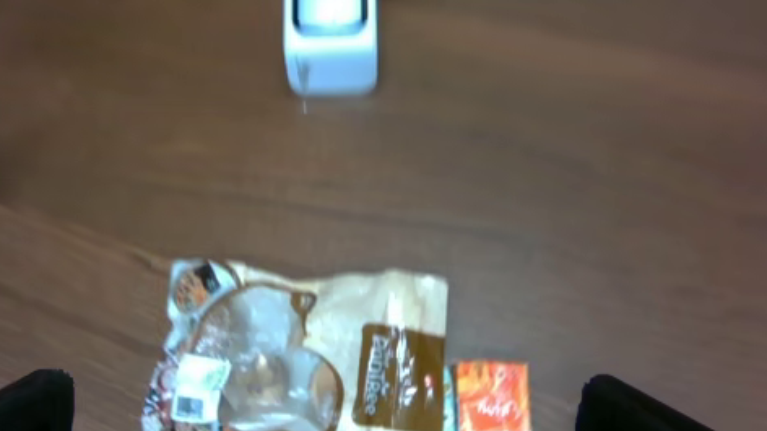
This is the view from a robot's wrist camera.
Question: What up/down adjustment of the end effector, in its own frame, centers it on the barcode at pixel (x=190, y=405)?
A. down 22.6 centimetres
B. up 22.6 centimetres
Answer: A

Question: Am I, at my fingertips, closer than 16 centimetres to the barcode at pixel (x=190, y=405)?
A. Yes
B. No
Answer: B

